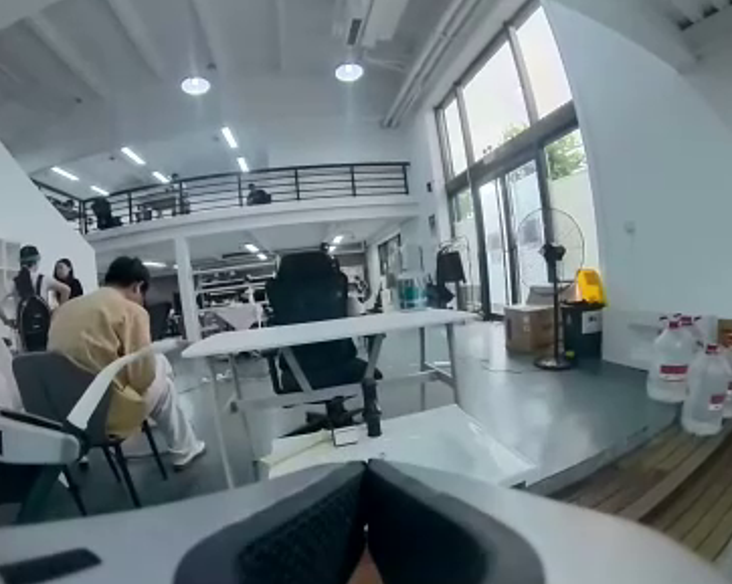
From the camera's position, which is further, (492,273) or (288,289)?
(492,273)

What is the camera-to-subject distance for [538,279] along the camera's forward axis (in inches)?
148.01

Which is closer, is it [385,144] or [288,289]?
[288,289]

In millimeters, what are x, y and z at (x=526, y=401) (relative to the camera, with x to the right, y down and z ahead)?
(1127, 752, 1907)

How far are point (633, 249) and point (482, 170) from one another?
3.02 metres

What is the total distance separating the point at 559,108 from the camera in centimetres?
297.6

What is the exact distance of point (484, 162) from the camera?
15.111ft

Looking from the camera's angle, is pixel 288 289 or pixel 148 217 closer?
pixel 288 289

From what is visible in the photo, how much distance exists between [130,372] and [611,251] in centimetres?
362.9

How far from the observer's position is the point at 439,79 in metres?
4.93

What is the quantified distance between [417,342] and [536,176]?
2.76 meters

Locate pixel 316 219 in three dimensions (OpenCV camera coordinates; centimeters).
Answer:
(-103.3, -153.0, 628.6)

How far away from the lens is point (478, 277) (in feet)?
16.75

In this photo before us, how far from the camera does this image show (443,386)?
93.39 inches

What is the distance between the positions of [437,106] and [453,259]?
3.30 m

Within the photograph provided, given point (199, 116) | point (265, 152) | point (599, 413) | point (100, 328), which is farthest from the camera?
point (265, 152)

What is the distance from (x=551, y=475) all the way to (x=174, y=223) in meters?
6.91

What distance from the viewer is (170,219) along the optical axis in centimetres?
557.8

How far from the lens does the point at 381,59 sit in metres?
5.07

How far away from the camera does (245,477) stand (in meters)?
1.34

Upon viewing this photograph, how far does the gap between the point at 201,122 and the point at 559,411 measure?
24.176 ft

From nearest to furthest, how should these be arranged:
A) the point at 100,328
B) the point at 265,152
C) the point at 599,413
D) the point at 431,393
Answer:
1. the point at 100,328
2. the point at 599,413
3. the point at 431,393
4. the point at 265,152

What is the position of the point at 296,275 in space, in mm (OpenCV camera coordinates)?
(-424, -101, 1832)
